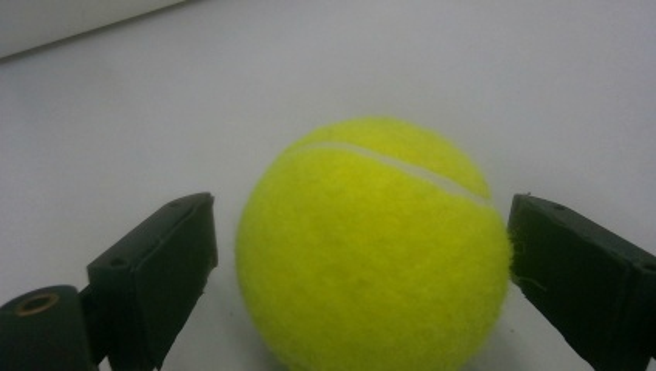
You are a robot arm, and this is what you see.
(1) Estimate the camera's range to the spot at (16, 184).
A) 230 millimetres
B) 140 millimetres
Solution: B)
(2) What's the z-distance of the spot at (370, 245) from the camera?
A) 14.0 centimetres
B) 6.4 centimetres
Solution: B)
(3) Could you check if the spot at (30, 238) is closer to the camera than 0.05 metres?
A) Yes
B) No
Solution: B)
